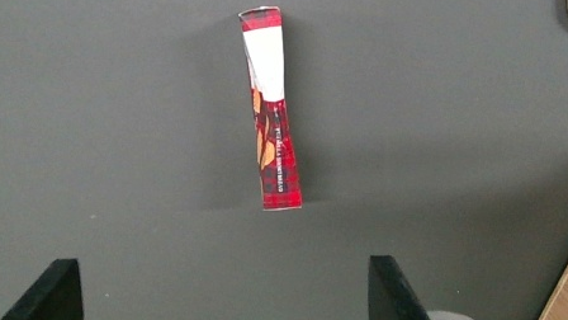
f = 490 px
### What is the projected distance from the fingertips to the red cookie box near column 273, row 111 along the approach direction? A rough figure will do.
Estimated 34 centimeters.

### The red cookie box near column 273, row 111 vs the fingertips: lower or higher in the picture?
In the picture, the red cookie box near column 273, row 111 appears higher than the fingertips.

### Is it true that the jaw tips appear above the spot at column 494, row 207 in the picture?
No.

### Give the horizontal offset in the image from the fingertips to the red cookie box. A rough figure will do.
Maybe 3 centimeters right.

